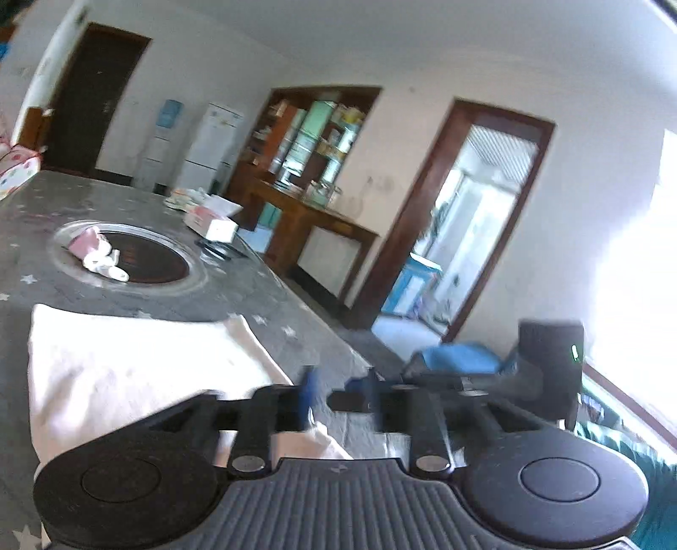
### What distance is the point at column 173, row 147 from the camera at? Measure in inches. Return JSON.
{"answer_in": 134.7}

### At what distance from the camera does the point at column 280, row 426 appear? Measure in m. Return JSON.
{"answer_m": 0.098}

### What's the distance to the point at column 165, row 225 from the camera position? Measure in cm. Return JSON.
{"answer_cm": 69.8}

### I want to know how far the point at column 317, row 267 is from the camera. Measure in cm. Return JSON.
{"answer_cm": 283.1}

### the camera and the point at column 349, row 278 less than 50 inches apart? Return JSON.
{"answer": false}

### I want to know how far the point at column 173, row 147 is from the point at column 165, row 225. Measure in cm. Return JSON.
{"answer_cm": 372.5}

